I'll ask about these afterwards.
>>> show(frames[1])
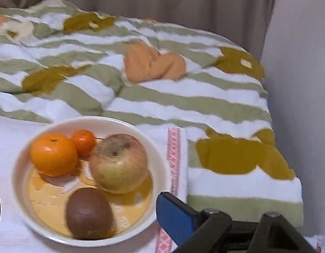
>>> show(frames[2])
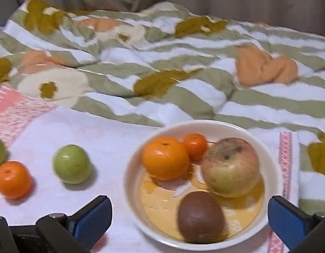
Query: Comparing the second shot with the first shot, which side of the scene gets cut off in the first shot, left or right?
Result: left
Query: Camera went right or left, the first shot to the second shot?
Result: left
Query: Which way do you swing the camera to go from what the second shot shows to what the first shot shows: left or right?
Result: right
